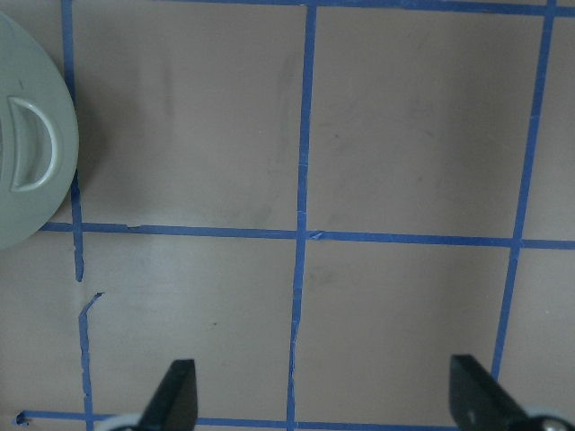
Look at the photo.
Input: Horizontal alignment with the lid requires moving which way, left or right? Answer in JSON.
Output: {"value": "left"}
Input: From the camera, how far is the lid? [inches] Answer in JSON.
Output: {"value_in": 13.2}
